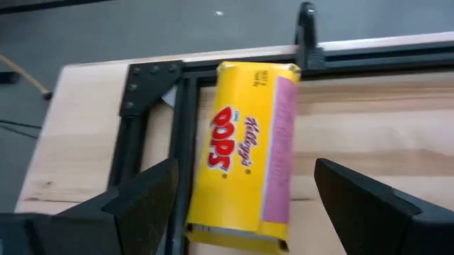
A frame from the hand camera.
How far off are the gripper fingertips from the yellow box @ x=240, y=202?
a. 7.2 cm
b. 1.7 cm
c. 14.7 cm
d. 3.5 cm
d
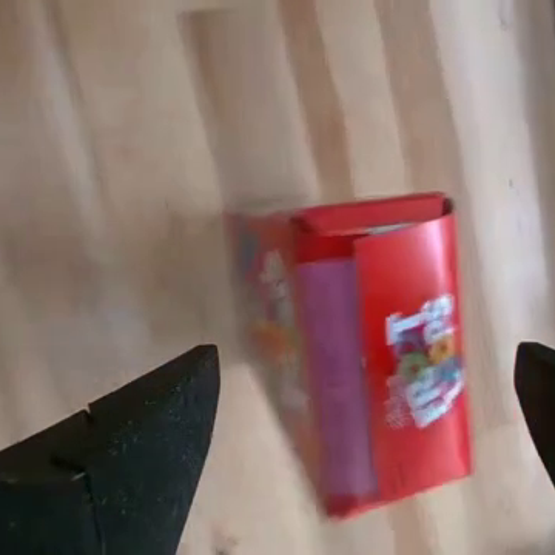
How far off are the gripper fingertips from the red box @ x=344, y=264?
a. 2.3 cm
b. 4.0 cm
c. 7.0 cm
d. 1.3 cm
a
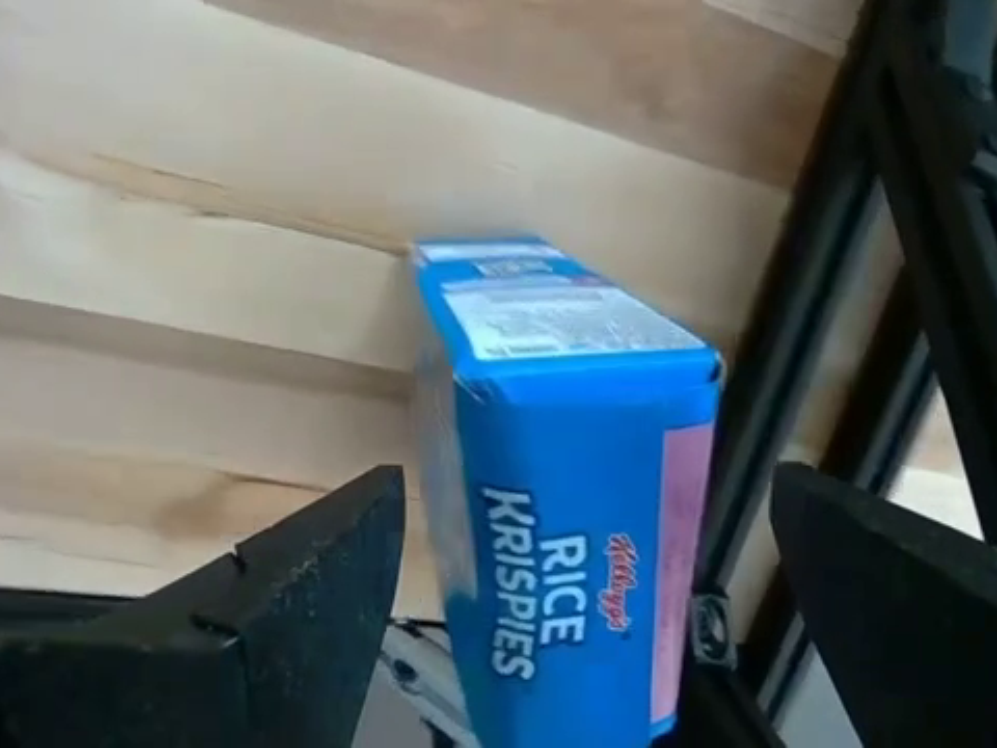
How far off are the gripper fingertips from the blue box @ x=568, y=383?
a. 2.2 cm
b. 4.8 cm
a
